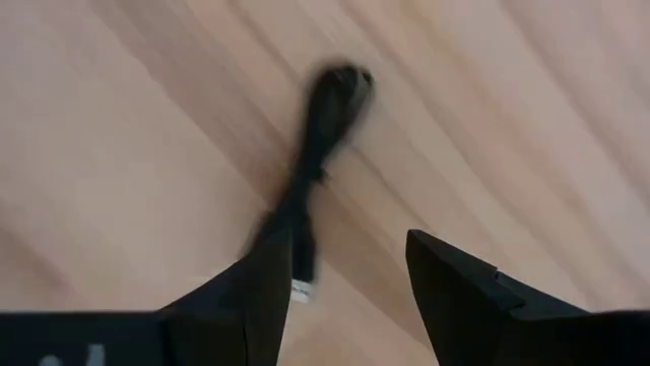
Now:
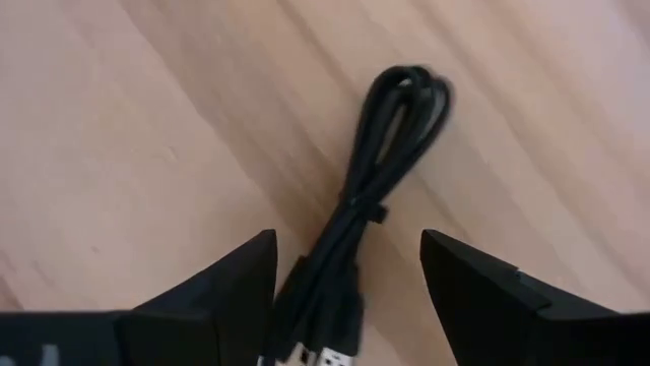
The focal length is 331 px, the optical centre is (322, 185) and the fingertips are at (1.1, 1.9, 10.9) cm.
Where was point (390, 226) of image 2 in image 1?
[333, 185]
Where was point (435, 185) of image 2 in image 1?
[368, 153]
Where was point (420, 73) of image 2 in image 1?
[352, 73]
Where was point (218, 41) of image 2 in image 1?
[181, 38]
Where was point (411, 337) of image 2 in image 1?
[356, 267]
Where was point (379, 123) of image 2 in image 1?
[324, 112]
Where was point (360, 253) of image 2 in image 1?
[310, 207]
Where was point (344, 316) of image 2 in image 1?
[301, 254]
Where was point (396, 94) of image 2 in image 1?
[335, 89]
